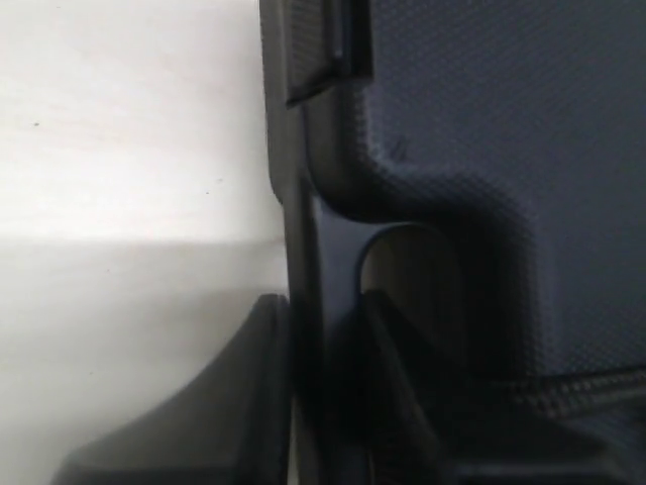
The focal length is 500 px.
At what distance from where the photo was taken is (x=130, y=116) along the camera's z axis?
0.175m

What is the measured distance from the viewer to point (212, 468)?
52 millimetres

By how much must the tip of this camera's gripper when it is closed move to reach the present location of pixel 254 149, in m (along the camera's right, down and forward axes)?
(-0.026, -0.058, 0.065)

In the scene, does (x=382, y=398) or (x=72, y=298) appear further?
(x=72, y=298)

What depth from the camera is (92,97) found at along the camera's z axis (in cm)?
17.3

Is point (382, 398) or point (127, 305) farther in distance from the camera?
point (127, 305)

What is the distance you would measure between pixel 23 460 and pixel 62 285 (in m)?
0.054

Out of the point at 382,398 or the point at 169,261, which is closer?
the point at 382,398

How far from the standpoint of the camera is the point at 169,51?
0.595 feet

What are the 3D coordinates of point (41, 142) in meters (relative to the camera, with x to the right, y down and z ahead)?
(-0.093, -0.026, 0.167)

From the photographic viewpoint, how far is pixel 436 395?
69 millimetres

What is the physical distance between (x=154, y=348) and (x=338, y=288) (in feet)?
0.323

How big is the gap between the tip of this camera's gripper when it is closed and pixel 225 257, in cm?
7.0

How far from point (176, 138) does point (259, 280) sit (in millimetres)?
59

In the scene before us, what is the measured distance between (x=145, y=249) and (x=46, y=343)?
0.136 feet

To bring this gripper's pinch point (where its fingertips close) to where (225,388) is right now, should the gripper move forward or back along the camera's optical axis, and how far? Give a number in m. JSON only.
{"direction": "back", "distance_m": 0.043}

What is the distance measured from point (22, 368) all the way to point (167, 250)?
0.184ft

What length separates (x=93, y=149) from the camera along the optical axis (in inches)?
6.73

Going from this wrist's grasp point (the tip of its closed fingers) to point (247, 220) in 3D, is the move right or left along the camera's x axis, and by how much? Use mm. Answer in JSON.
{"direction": "left", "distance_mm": 28}

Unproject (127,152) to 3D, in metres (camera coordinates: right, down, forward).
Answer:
(-0.067, -0.024, 0.174)

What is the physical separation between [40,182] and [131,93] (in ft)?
0.140

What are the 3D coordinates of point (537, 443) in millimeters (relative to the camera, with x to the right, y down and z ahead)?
(24, 25, 56)

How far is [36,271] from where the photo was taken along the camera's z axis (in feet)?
0.531

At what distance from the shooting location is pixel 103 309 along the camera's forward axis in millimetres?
165

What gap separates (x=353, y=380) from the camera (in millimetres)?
77
